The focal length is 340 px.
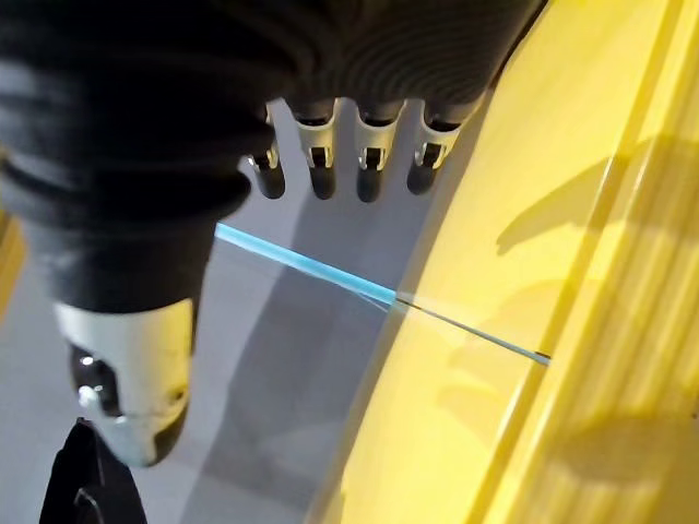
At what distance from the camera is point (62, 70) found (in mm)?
51

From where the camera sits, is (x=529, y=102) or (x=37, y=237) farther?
(x=529, y=102)

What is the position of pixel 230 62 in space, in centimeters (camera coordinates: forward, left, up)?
(5.8, 1.7, 3.6)

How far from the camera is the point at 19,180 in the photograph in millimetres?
61

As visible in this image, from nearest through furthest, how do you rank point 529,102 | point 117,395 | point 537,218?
point 117,395 → point 537,218 → point 529,102

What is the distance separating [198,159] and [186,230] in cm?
1.5

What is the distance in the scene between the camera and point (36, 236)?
0.219 ft

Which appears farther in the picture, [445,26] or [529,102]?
[529,102]

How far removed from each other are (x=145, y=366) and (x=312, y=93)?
79 mm

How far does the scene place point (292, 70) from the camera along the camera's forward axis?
6.9 centimetres

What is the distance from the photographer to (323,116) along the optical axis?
5.36 inches

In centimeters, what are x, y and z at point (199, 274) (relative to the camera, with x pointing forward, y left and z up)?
(8.2, 3.2, 0.1)

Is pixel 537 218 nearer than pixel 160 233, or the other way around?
pixel 160 233

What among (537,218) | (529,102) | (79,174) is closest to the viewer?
(79,174)

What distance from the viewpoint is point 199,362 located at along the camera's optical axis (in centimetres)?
81.6

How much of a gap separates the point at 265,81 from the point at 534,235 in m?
0.169

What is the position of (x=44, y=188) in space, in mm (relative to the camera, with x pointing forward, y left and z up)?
(62, 52, 16)

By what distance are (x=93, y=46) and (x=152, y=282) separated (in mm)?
41

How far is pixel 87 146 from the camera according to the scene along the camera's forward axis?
0.188 ft

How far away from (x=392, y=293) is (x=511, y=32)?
0.734 m

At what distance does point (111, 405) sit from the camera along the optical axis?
0.084 metres

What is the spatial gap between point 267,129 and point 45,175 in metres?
0.041

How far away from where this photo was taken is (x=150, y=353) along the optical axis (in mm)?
82
